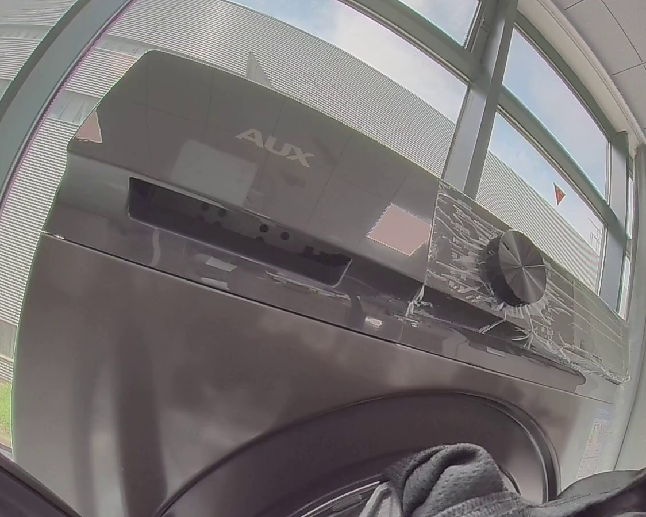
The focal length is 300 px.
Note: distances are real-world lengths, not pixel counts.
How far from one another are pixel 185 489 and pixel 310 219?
166 millimetres

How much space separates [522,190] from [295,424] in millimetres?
1500

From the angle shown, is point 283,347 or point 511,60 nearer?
point 283,347

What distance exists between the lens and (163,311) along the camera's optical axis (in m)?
0.147

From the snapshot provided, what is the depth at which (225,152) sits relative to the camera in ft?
0.524

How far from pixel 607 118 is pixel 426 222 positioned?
2.752 m

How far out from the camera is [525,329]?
0.194 metres

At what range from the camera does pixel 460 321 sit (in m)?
0.183

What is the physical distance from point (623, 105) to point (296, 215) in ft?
8.810

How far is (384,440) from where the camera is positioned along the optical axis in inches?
6.78

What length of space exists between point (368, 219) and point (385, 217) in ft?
0.039

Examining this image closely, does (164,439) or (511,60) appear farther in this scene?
(511,60)

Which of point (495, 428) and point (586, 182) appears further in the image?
point (586, 182)

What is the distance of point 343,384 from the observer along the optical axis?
0.536 feet

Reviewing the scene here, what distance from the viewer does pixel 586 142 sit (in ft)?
4.964

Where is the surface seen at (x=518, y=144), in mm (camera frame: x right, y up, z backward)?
(909, 614, -1248)

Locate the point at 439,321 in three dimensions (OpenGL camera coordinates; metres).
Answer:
(0.075, -0.040, -0.179)

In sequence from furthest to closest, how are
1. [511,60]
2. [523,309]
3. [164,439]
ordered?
[511,60], [523,309], [164,439]

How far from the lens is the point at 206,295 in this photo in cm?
15.2

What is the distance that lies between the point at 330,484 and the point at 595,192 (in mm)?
2173

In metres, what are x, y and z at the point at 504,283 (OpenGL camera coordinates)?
(0.128, -0.014, -0.185)

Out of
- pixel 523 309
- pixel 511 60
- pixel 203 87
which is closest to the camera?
pixel 203 87

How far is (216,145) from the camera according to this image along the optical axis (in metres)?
0.159
